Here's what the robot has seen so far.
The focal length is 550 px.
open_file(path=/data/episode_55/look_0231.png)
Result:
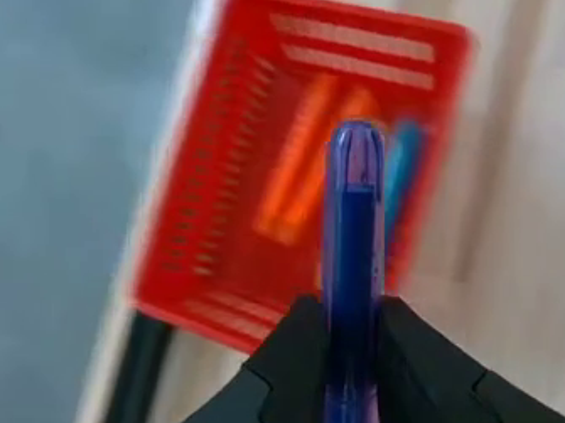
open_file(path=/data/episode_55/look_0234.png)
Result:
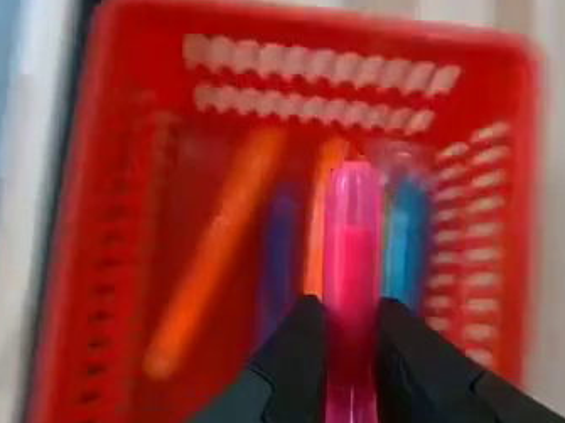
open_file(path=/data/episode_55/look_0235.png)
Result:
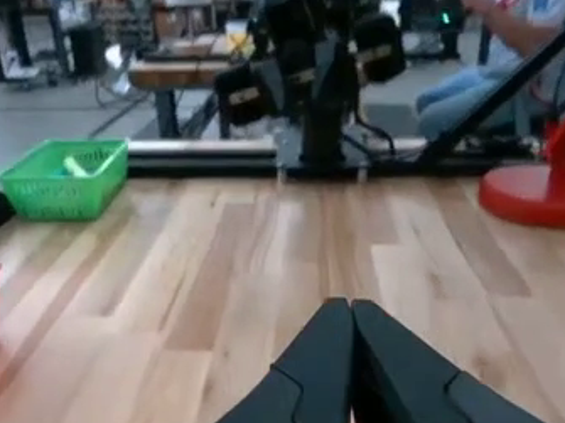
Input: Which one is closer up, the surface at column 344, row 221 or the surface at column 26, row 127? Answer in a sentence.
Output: That would be the surface at column 344, row 221.
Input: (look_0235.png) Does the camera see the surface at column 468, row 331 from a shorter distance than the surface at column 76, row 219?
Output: yep
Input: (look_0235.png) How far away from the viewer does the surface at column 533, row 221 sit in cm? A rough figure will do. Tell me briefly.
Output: Maybe 59cm.
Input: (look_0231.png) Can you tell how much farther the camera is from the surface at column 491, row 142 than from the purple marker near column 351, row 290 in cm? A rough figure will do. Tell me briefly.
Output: Something like 17cm.
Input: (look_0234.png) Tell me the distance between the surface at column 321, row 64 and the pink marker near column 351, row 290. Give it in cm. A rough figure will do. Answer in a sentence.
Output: The distance is about 8cm.
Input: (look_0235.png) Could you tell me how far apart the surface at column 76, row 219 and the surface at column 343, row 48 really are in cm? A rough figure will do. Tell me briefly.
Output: Roughly 36cm in a straight line.
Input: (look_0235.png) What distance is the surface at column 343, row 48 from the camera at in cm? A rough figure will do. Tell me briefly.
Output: About 52cm from the camera.
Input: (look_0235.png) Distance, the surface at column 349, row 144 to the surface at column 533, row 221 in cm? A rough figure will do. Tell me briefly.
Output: Straight line: 28cm.
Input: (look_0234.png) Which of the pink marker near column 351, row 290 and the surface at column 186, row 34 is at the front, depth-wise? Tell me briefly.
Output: Closer: the pink marker near column 351, row 290
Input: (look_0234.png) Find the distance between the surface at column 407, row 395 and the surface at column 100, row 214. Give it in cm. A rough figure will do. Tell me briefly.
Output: Straight line: 10cm.
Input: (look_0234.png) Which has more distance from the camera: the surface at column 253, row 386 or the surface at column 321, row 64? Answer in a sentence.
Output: My answer is the surface at column 321, row 64.
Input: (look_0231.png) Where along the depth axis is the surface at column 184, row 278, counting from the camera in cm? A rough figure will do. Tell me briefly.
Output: Approximately 26cm.
